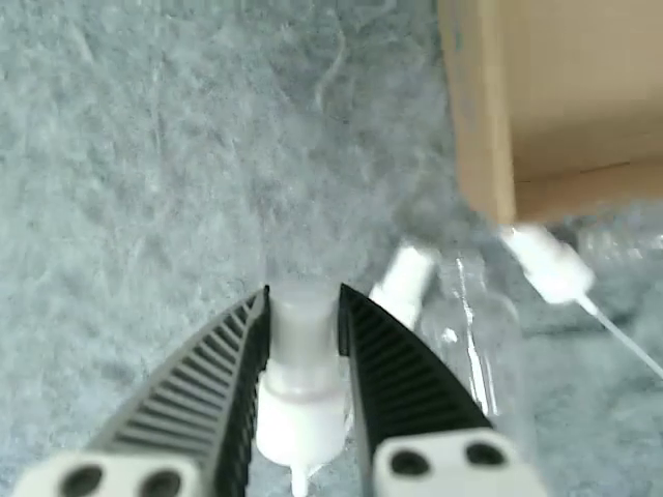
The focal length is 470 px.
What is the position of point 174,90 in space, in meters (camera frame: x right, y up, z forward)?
(-0.063, 0.066, 0.191)

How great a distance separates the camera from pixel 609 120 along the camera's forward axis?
19.1 cm

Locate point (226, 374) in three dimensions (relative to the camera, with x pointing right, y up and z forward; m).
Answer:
(-0.022, -0.025, 0.099)

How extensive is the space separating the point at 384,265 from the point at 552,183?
0.246 feet

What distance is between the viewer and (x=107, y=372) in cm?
22.9

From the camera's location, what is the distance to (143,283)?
0.214 meters

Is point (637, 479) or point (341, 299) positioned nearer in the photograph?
point (341, 299)

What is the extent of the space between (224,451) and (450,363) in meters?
0.160

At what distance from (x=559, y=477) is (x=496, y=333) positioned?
92 millimetres

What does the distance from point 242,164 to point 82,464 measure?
14.2cm

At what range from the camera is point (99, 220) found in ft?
0.678

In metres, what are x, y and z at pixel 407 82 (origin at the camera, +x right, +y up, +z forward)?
(0.031, 0.068, 0.185)

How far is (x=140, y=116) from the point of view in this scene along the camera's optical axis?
0.636 feet

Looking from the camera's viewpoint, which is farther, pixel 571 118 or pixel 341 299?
pixel 571 118

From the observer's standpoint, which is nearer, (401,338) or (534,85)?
(401,338)

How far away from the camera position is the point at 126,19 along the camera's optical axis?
0.185 meters

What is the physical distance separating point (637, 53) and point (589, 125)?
0.105ft

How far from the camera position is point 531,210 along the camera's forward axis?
163 mm

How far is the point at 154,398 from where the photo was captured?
0.300ft

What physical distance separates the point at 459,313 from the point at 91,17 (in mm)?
197

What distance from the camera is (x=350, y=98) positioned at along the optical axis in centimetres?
18.8
